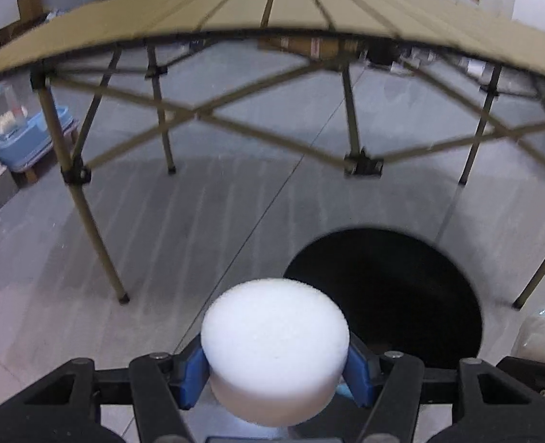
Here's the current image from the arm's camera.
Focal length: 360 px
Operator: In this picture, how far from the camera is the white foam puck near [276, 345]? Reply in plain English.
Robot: 11.3 cm.
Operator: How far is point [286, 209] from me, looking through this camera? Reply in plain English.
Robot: Roughly 85.1 cm.
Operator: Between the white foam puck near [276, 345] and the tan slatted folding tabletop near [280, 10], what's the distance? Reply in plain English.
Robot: 35.4 cm
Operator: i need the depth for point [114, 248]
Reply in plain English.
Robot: I'd say 76.7 cm.
